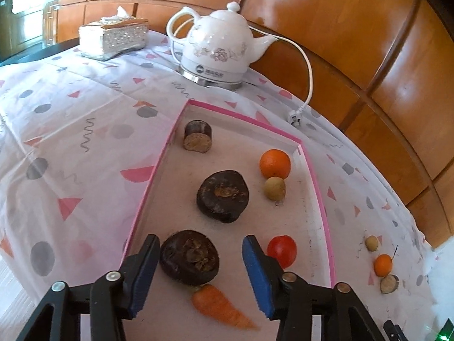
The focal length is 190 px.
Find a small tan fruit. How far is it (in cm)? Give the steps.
Position in the image: (274, 189)
Edge pixels: (274, 176), (274, 201)
Apparent size = 201 - 176 = 25 px
Physical size ~ 2.7 cm
Depth = focal length * physical size / apparent size = 190 * 2.7 / 25 = 20.5 cm
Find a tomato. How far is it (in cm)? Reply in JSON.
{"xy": [281, 247], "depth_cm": 15.4}
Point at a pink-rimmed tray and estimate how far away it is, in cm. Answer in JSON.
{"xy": [171, 340], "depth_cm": 11.0}
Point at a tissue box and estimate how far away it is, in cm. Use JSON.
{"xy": [104, 38], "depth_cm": 31.1}
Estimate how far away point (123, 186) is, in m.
0.180
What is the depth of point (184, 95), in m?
0.312
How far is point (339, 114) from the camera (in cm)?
38.0
